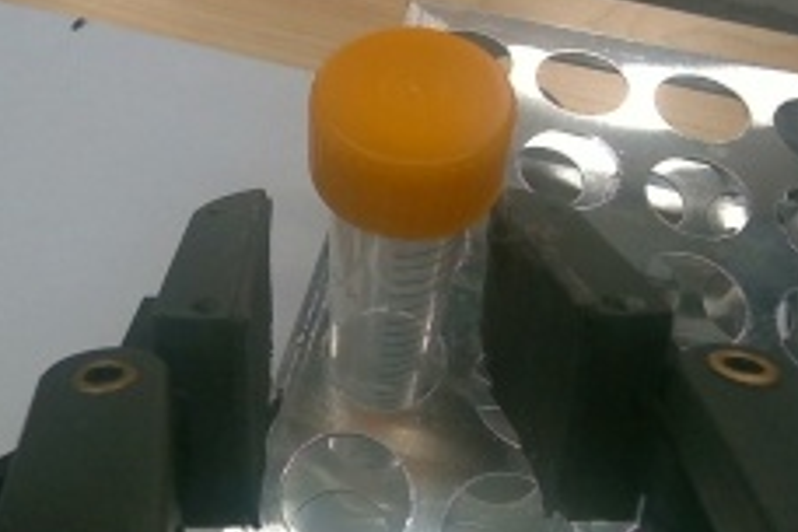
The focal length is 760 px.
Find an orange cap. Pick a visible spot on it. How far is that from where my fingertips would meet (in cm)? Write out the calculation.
Where the fingertips would meet: at (385, 306), depth ~ 11.2 cm
Orange cap: at (411, 96), depth ~ 7.6 cm
Forward = object depth - fingertip depth = 7.6 - 11.2 = -3.6 cm
Right of the fingertips ~ 0.0 cm
Down from the fingertips ~ -2.3 cm
Distance = sqrt(forward**2 + right**2 + down**2) = sqrt((-3.6)**2 + 0.0**2 + (-2.3)**2) = 4.3 cm
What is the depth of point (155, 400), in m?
0.068
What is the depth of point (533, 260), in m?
0.082
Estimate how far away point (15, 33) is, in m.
0.266
